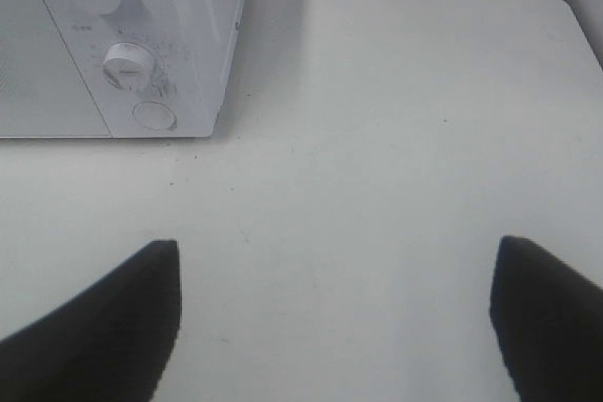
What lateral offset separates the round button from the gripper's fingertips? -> Left 0.151 m.
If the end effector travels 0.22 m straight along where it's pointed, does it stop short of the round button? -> Yes.
